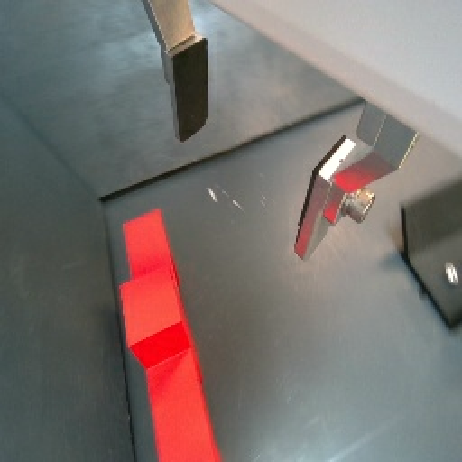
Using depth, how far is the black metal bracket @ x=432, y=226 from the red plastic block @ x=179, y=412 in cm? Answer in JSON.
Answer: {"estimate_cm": 26.3}
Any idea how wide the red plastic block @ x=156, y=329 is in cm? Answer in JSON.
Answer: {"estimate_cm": 3.2}
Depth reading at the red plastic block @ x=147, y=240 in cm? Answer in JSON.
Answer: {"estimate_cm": 22.0}
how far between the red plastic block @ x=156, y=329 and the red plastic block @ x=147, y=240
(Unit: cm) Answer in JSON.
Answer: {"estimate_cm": 7.8}
